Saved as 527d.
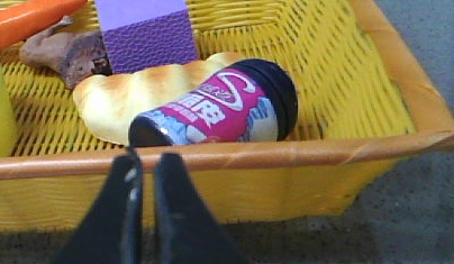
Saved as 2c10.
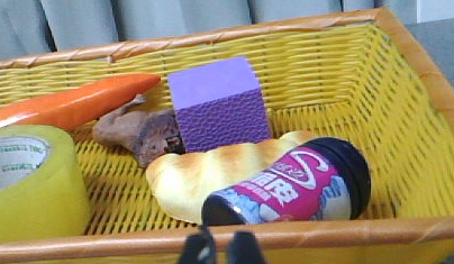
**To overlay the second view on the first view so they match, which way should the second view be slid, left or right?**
Left

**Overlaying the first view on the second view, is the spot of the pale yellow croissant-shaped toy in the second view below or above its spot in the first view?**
Below

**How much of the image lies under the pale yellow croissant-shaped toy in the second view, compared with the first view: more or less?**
Less

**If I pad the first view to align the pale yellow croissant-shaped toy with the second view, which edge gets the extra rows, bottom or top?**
Top

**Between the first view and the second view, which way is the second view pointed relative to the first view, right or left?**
Left

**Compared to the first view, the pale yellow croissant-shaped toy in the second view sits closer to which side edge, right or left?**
Right

